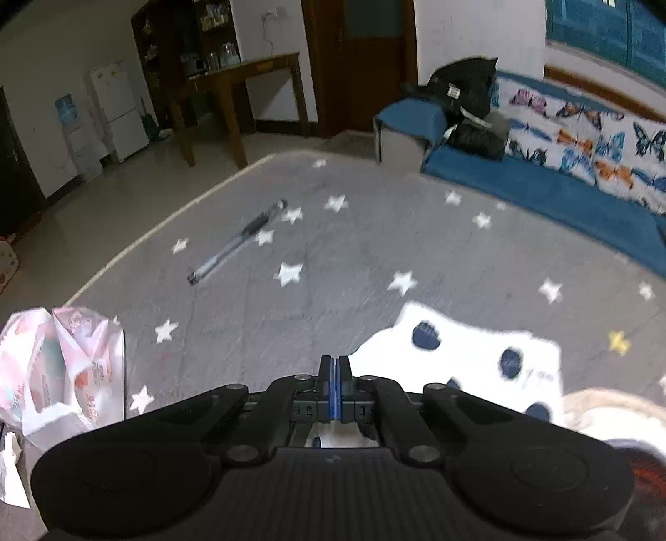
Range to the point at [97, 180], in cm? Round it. The depth of the point at [97, 180] is 281 cm.
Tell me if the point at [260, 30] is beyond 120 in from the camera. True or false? false
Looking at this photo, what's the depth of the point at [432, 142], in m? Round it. From the lens, the point at [432, 142] is about 1.03 m away.
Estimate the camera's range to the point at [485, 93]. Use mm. The depth of the point at [485, 93] is 1182 mm.
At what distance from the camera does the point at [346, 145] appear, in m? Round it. The distance between the lens and the point at [346, 145] is 2.12 m.
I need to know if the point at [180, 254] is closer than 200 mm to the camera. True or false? false
